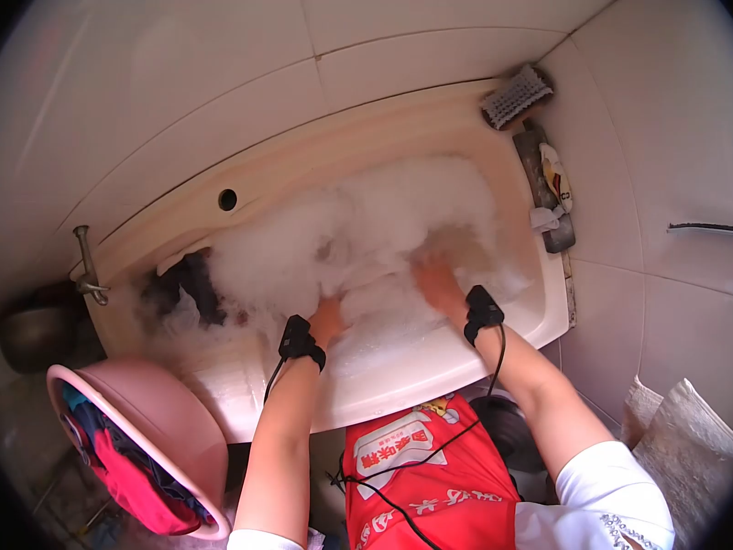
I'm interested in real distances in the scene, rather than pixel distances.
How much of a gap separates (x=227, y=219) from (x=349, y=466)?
0.553m

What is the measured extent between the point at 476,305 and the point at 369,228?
225mm

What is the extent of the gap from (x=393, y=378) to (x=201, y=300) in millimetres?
405

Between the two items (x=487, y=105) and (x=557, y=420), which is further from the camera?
(x=487, y=105)

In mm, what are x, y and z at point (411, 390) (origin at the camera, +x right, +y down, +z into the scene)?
(76, 198, 451)

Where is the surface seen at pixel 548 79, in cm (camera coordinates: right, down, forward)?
(25.0, -26.6, 25.5)

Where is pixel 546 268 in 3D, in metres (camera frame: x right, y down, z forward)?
(0.314, -0.007, 0.418)

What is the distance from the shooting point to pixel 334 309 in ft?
1.751

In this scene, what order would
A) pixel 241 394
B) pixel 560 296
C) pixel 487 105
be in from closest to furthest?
pixel 487 105 → pixel 560 296 → pixel 241 394

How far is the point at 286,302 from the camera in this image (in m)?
0.521

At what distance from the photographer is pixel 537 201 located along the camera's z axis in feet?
1.257

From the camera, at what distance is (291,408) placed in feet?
1.085

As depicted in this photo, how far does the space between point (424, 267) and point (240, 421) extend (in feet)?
1.557

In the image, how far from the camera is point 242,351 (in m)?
0.510

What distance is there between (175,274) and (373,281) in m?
0.411

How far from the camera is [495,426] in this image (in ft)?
2.991

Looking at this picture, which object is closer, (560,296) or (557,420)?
(557,420)

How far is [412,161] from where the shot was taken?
469 mm

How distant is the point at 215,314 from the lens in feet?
1.625

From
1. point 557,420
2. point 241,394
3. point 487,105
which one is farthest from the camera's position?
point 241,394

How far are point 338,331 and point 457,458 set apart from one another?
349mm

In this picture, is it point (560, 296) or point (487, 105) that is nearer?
point (487, 105)

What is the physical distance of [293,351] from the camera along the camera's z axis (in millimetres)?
396
